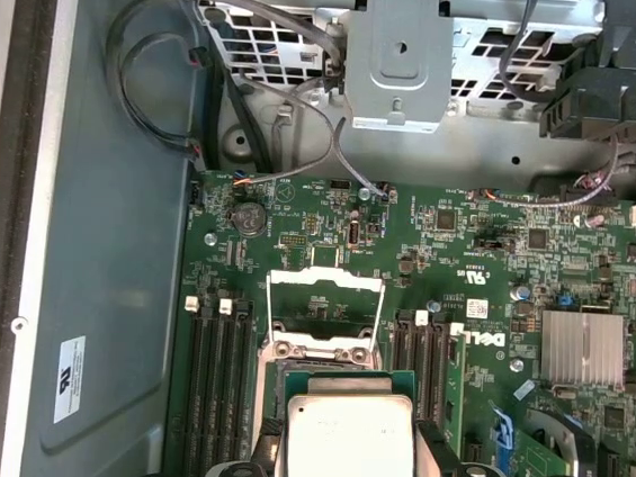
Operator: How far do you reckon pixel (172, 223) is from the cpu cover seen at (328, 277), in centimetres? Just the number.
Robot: 9.9
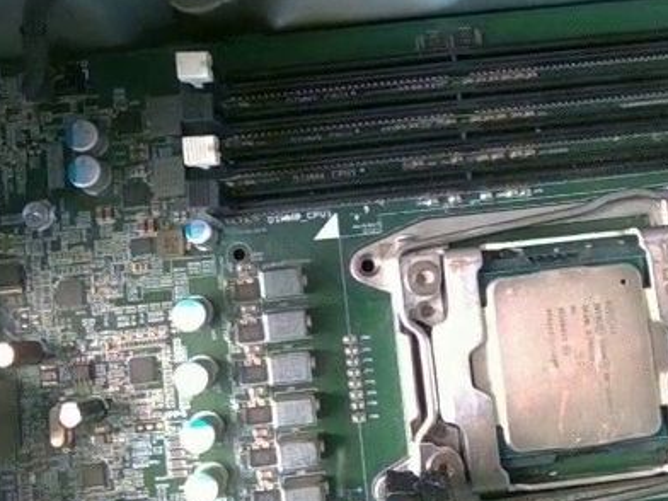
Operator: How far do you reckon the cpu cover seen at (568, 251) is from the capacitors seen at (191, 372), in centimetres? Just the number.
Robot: 9.7
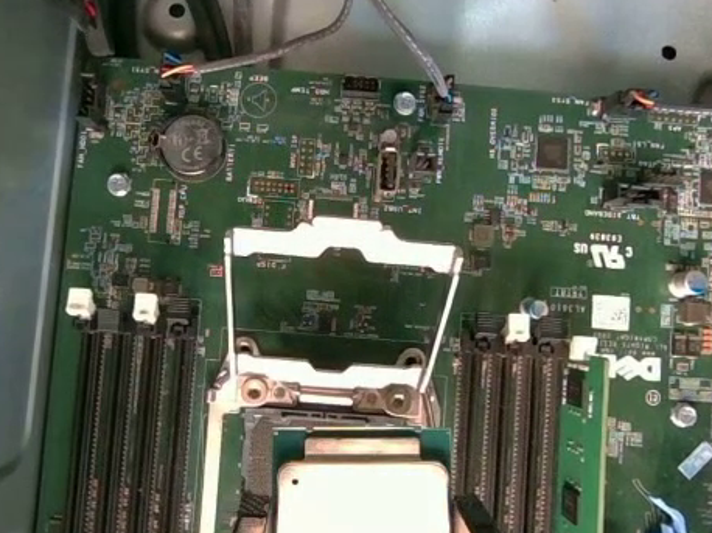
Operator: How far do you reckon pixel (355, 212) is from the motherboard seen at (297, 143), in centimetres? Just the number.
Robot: 3.1
